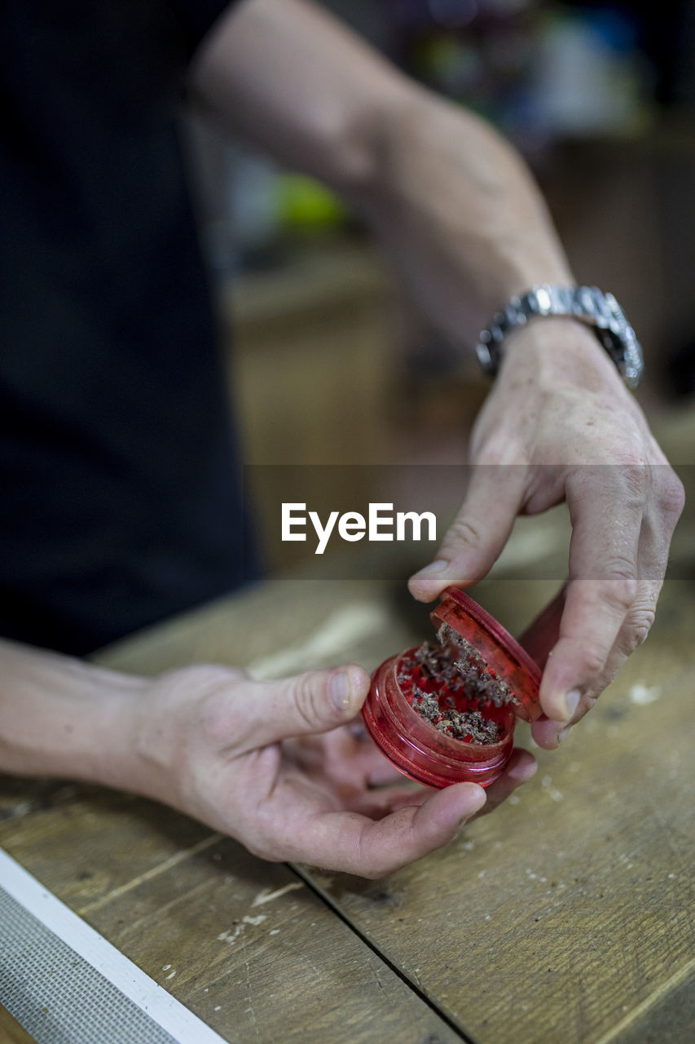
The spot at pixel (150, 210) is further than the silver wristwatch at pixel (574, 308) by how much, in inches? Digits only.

6.7

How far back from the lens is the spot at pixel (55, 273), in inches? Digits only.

30.0

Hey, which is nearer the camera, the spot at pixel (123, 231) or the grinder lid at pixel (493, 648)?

grinder lid at pixel (493, 648)

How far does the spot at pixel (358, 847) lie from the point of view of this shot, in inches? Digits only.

20.7

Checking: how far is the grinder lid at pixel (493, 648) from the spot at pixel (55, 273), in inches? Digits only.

15.0

